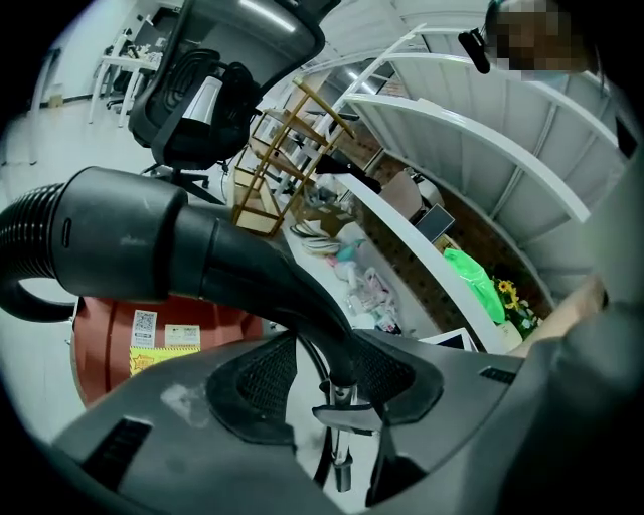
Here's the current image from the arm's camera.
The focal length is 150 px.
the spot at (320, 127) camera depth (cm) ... 76.3
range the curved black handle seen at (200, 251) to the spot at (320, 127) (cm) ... 106.7
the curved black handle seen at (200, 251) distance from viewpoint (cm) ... 4.9
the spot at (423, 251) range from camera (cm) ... 37.9
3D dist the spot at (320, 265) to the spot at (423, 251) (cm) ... 49.0
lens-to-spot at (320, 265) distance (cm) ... 76.7
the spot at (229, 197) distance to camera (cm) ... 80.7
